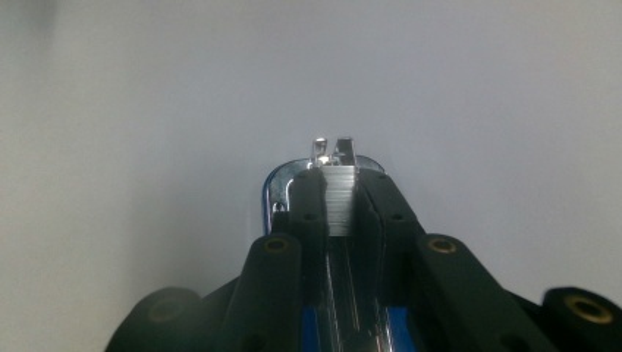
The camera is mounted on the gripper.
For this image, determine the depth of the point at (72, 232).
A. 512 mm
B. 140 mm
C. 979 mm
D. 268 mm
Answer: B
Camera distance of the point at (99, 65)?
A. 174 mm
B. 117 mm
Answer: A
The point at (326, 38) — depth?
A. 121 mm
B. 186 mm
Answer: B
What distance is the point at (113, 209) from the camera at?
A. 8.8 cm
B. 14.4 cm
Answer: B
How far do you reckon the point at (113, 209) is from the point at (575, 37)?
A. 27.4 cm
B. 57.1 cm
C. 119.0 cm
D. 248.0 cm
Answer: A
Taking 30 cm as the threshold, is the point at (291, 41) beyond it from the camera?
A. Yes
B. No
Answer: B
